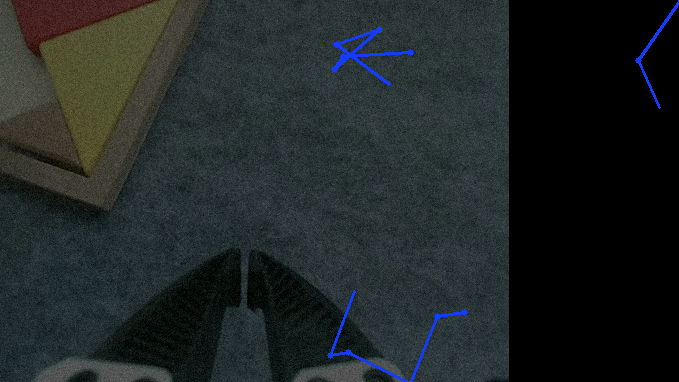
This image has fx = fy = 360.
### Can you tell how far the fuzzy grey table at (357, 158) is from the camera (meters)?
0.154 meters

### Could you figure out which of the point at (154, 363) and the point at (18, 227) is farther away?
The point at (18, 227)

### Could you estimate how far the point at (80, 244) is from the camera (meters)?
0.146 meters

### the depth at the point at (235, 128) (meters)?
0.159 meters

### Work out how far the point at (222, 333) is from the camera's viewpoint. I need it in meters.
0.134 meters

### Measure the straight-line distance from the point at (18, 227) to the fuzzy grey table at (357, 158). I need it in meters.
0.144 meters

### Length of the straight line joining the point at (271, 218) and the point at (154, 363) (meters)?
0.080 meters

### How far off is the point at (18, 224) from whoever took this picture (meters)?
0.147 meters

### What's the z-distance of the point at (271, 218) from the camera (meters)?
0.149 meters

